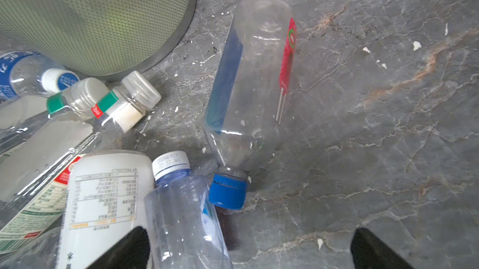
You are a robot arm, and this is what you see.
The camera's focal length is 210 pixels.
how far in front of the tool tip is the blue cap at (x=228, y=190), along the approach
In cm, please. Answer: 6.1 cm.
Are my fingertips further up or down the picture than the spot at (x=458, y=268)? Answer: Up.
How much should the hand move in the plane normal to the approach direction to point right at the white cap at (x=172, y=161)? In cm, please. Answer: 6.8 cm left, 3.0 cm down.
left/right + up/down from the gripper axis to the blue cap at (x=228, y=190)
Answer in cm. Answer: 1.6 cm left, 3.5 cm down.
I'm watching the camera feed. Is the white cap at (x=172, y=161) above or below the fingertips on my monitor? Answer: Above.
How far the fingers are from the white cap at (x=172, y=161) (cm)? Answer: 11.6 cm.
